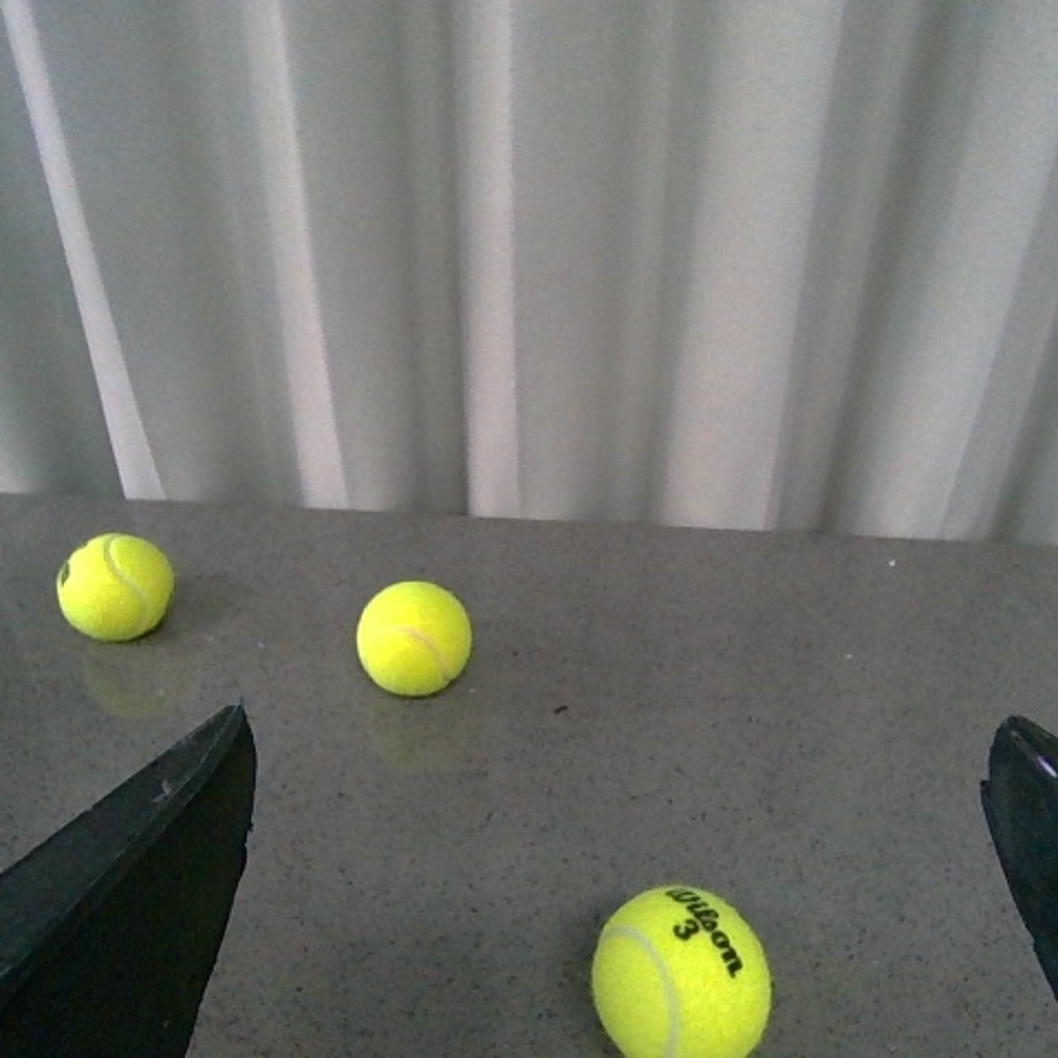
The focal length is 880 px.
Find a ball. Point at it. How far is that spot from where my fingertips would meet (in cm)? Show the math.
Where the fingertips would meet: pixel (603, 736), depth ≈ 10.0 cm
Ball: pixel (682, 986), depth ≈ 31.4 cm
Forward = object depth - fingertip depth = 31.4 - 10.0 = 21.4 cm
Right of the fingertips ≈ 4.5 cm
Down from the fingertips ≈ 13.8 cm
Distance = √(forward² + right² + down²) = √(21.4² + 4.5² + 13.8²) = 25.9 cm
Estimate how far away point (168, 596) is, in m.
0.581
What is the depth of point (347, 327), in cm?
65.3
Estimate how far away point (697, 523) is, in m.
0.738
